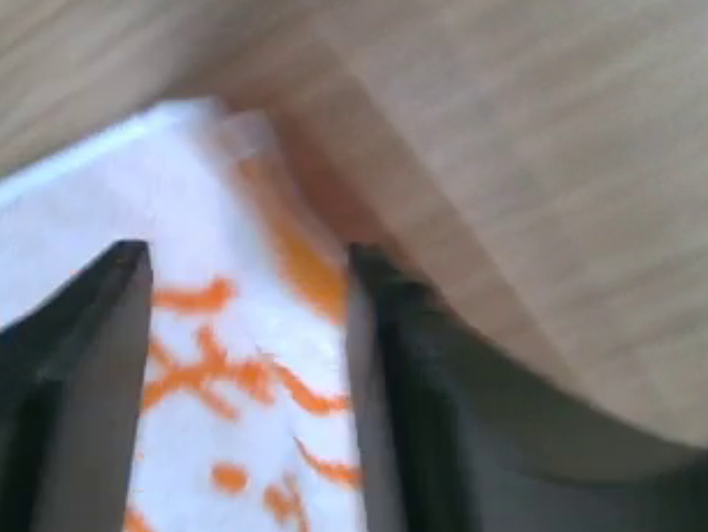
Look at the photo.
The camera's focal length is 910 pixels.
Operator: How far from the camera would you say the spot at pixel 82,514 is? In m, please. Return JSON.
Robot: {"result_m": 0.078}
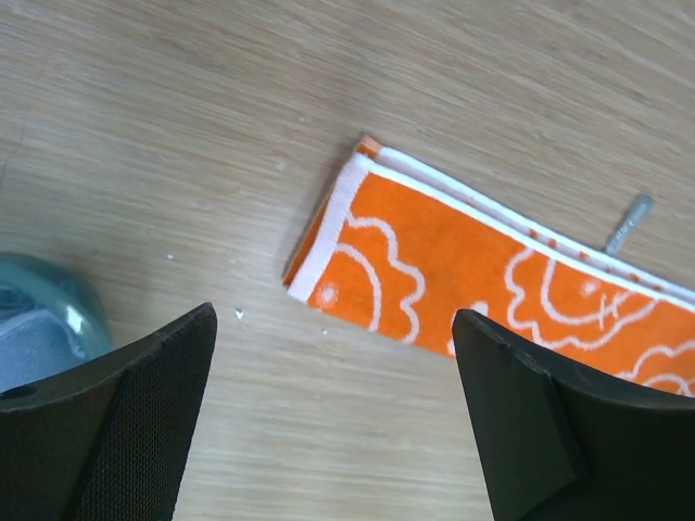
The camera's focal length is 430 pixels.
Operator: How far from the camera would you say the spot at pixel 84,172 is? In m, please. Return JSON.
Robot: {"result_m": 0.259}
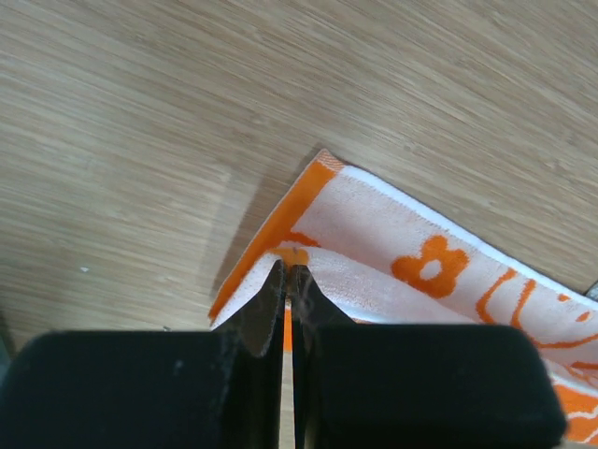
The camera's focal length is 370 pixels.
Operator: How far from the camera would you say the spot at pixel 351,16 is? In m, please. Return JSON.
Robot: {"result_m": 0.161}
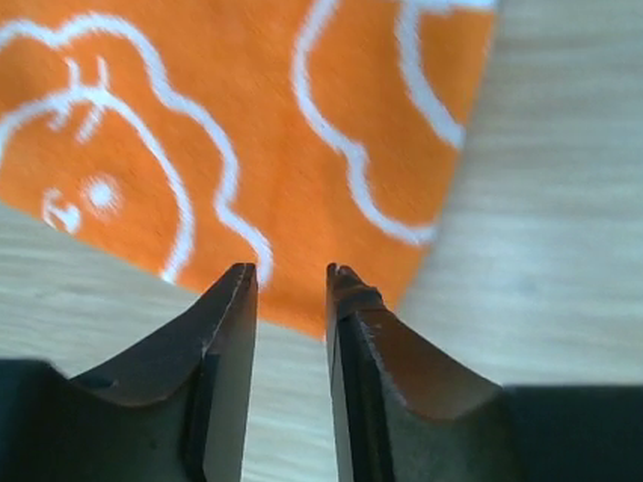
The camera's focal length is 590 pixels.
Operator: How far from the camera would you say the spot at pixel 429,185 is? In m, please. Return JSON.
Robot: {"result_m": 0.190}
